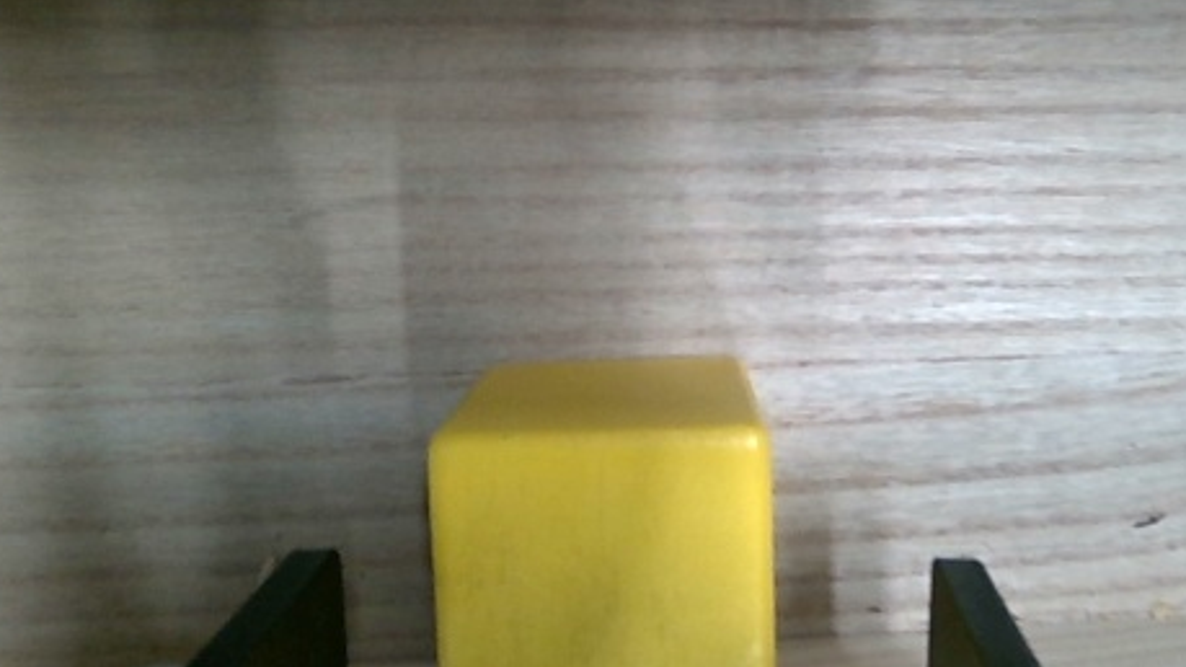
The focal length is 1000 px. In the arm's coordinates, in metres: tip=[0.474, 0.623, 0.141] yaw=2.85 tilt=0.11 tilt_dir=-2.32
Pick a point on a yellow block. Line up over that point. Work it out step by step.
Yellow block: pixel (603, 559)
Spot straight below the gripper: (646, 582)
Gap right in the picture ≈ -0.007 m
Gap up in the picture ≈ 0.008 m
Picture right, in the arm's axes = (cos(yaw), sin(yaw)) = (cos(2.85), sin(2.85)) = (-0.958, 0.287)
Picture up, in the arm's axes = (-sin(yaw), cos(yaw)) = (-0.287, -0.958)
Move = gap right × picture right + gap up × picture up = -0.007 × (-0.958, 0.287) + 0.008 × (-0.287, -0.958) = (0.004, -0.010) m
Goal = tip + move = (0.474, 0.623) + (0.004, -0.010) = (0.478, 0.613) m
Distance to move = √(0.004² + (-0.010)²) = 0.011 m
Already lined up (within 0.02 m)? 0.011 < 0.02, so yes
